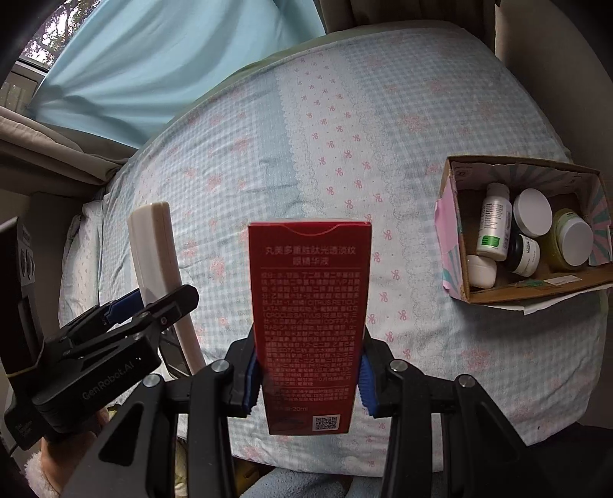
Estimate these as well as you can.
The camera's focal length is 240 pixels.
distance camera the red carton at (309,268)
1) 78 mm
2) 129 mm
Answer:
1
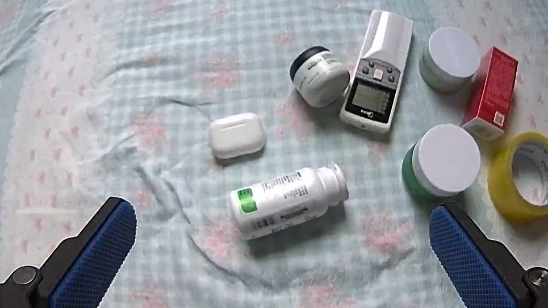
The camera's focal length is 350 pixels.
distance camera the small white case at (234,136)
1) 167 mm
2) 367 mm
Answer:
2
